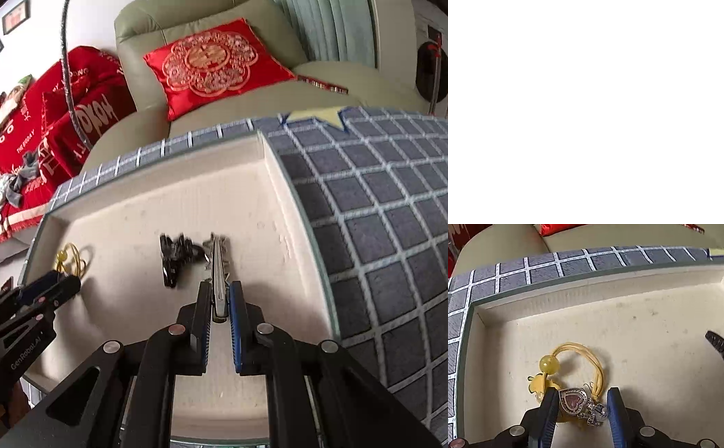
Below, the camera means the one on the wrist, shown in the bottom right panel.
Depth of the surface at column 640, row 343 from the viewer? Answer in cm. A rough figure will do.
16 centimetres

Depth of the cream tray seen at column 646, row 328 from the viewer? Answer in cm. A rough figure will do.
17 centimetres

Depth of the heart pendant seen at column 573, row 401 from the viewer? Answer in cm. A rough figure will do.
12 centimetres

Depth of the yellow bead seen at column 548, row 362 from the viewer? Answer in cm. A rough figure will do.
14 centimetres

